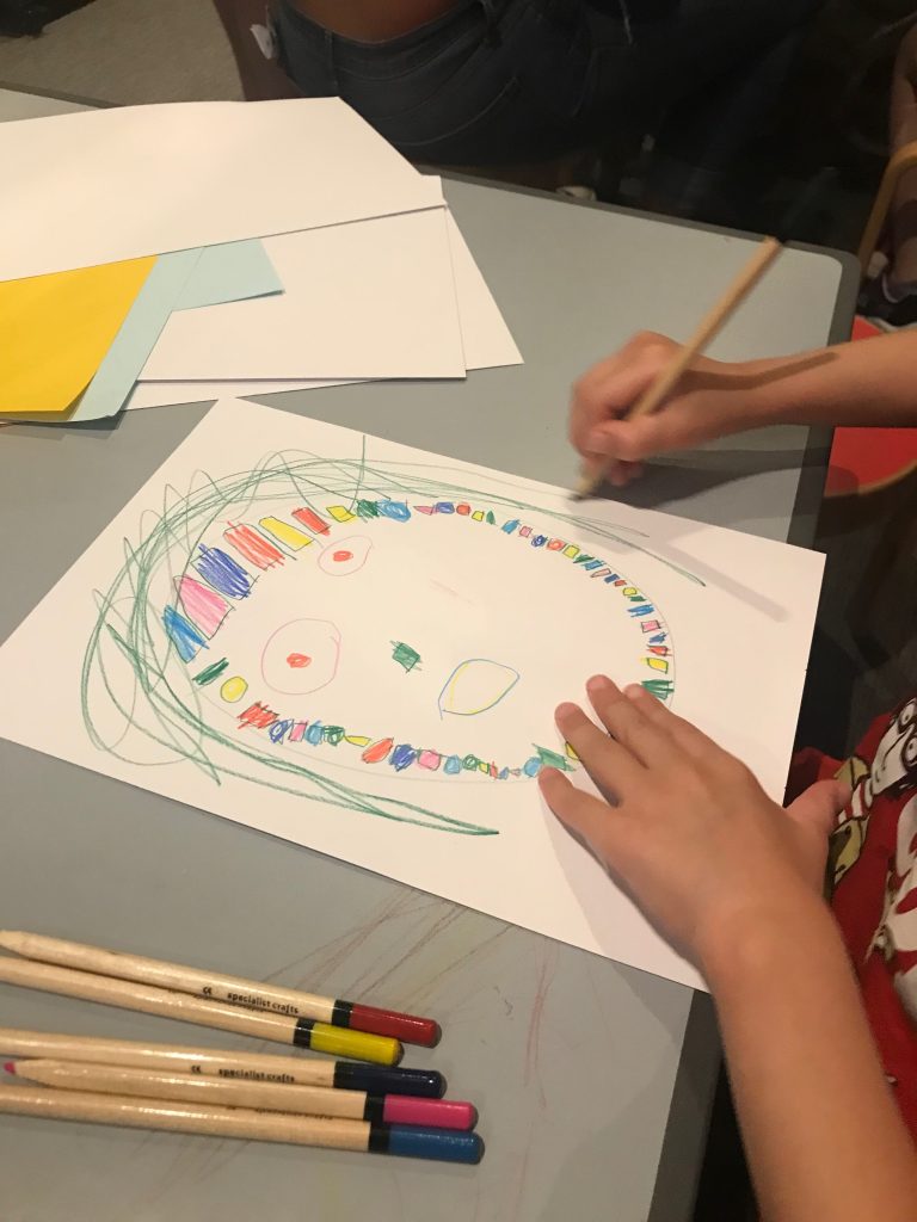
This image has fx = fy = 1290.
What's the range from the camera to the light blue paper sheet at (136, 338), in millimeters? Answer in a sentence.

From the lens, the light blue paper sheet at (136, 338) is about 683 mm away.

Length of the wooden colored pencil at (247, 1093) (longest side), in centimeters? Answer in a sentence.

The length of the wooden colored pencil at (247, 1093) is about 16.3 cm.

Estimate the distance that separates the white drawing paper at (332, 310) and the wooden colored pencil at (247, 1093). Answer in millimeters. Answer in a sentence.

The 3D distance between the white drawing paper at (332, 310) and the wooden colored pencil at (247, 1093) comes to 415 mm.

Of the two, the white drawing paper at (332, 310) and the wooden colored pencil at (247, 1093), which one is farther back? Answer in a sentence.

Measured from the camera, the farther of the white drawing paper at (332, 310) and the wooden colored pencil at (247, 1093) is the white drawing paper.

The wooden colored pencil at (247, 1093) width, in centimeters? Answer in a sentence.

A grasp on the wooden colored pencil at (247, 1093) requires a jaw opening of about 0.8 cm.

